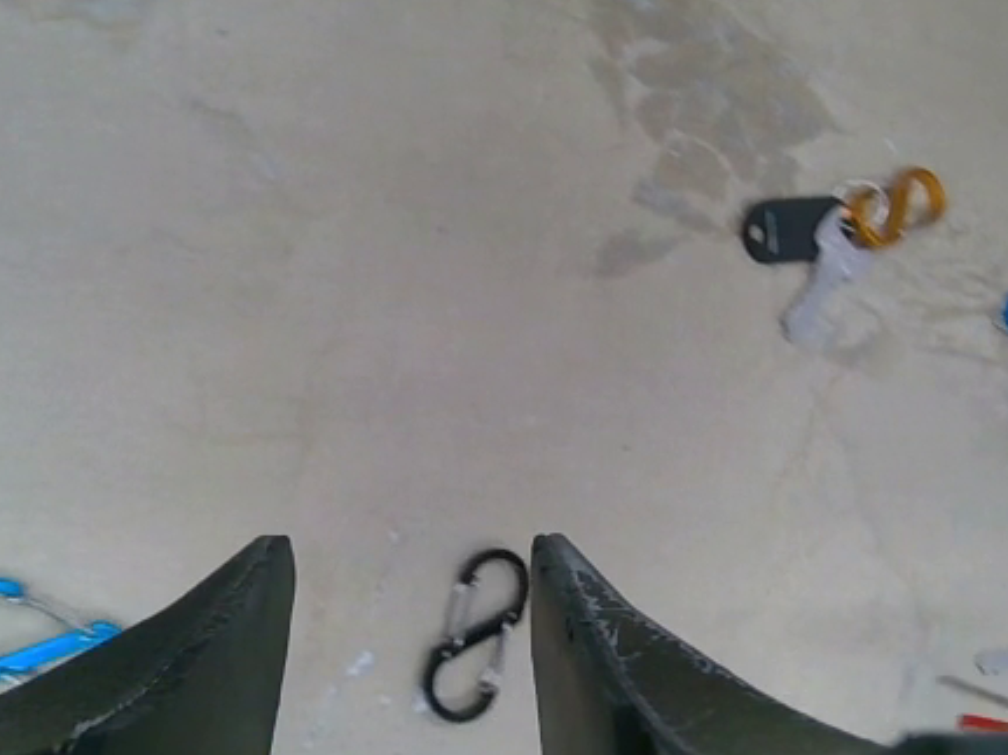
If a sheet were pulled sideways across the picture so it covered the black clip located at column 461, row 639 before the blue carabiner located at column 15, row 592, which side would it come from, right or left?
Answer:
right
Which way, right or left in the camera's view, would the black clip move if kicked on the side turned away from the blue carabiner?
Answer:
left
